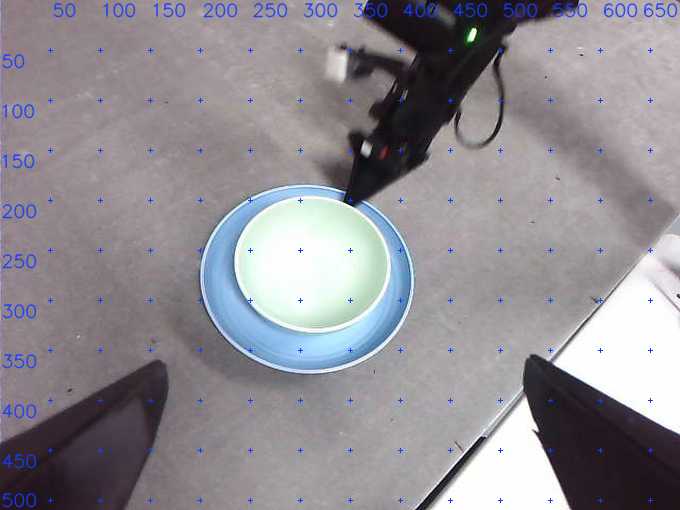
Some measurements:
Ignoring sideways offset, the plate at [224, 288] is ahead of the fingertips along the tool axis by 30.6 cm.
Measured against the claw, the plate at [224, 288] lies left.
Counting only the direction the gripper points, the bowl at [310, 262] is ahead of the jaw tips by 33.8 cm.
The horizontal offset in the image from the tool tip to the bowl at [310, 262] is 3.8 cm left.
